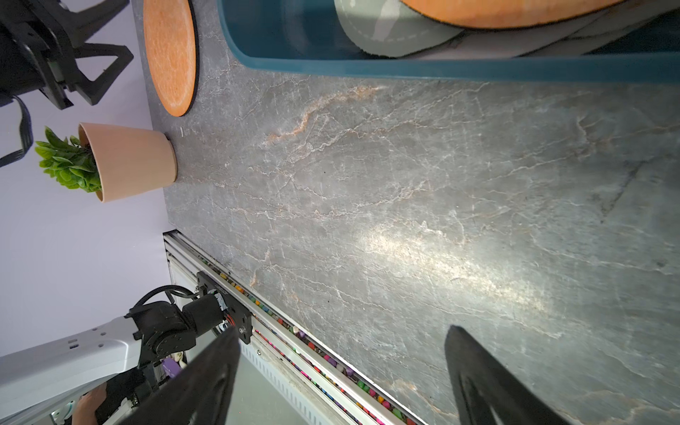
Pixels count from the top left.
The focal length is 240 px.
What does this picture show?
It shows a grey marbled surface seen from a gripper's camera, with a blue bin at the top, an orange disc and a potted plant near a pale wall, and robot equipment along the left side.
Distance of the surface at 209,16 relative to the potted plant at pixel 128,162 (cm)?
about 28.0 cm
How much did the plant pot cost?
The photo doesn't show what the pot cost, so I can't tell.
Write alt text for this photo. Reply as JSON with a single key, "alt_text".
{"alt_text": "Wrist-camera view of a grey marbled tabletop with a blue bin holding flat rounded pieces, an orange disc, a small potted plant and part of a robot arm."}
